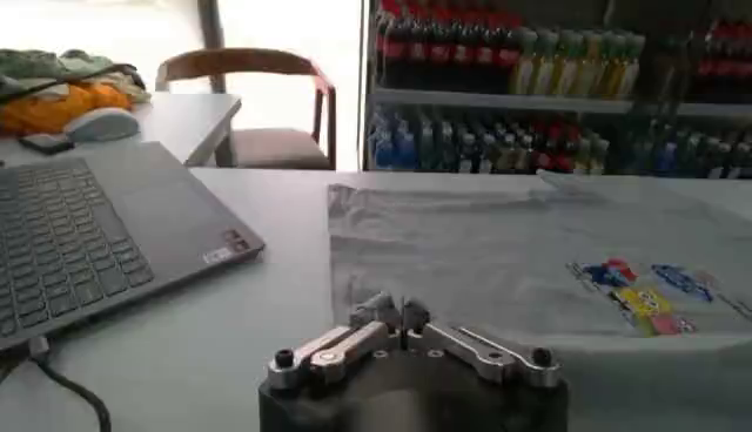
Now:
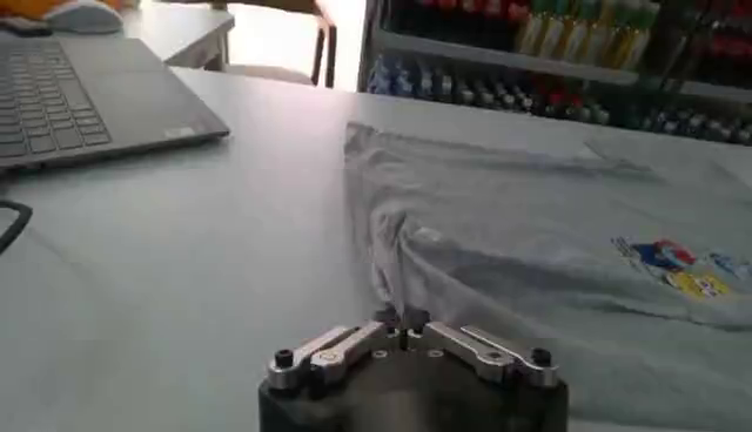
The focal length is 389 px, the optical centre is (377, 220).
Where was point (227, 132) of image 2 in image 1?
[262, 246]
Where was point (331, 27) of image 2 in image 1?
[330, 88]
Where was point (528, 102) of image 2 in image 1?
[528, 139]
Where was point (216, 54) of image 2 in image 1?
[225, 136]
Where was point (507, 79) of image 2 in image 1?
[506, 117]
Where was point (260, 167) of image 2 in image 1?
[301, 283]
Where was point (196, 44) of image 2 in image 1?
[209, 136]
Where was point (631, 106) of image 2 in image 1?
[630, 132]
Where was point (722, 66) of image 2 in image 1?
[712, 86]
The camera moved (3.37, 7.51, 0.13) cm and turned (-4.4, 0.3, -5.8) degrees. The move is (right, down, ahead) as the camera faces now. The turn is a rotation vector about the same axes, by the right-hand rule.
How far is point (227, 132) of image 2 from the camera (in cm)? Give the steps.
Match in image 1: (262, 246)
Lens distortion: small
Without the rotation = (262, 246) rotated by (4.4, -0.3, 5.8) degrees = (259, 204)
Shift in y = 204 - 132 = 72 px
Pixels from centre = 204 - 220 = -16 px
Depth = (focal length * move down - pixels from centre * move ahead) / shift = (389 * 7.51 - (-16) * 0.13) / 72 = (2921.39 - (-2.08)) / 72 = 2923.47 / 72 = 40.6 cm
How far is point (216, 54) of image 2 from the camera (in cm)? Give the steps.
Match in image 1: (225, 136)
Lens distortion: small
Without the rotation = (225, 136) rotated by (4.4, -0.3, 5.8) degrees = (230, 88)
Shift in y = 88 - 54 = 34 px
Pixels from centre = 88 - 220 = -132 px
Depth = (focal length * move down - pixels from centre * move ahead) / shift = (389 * 7.51 - (-132) * 0.13) / 34 = (2921.39 - (-17.16)) / 34 = 2938.55 / 34 = 86.4 cm
